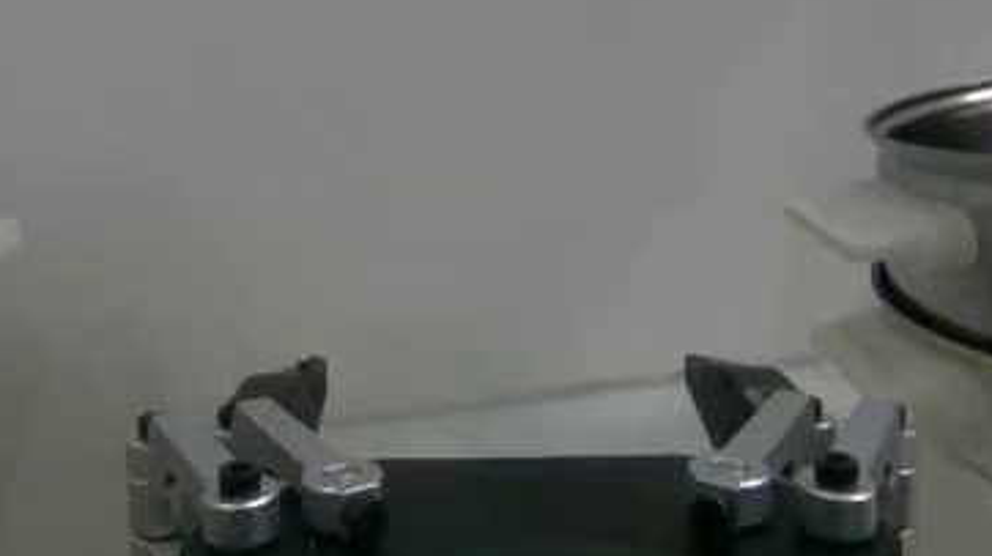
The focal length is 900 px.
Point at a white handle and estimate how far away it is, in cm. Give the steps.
Location: (878, 225)
Edge pixels: (787, 213), (975, 233)
Apparent span = sqrt((975 - 787)^2 + (233 - 213)^2) = 189 px
Physical span: about 7.4 cm
Depth = focal length * physical span / apparent span = 900 * 7.4 / 189 = 35.2 cm
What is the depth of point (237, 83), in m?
0.69
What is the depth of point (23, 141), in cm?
70.0
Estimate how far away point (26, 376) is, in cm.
73.1
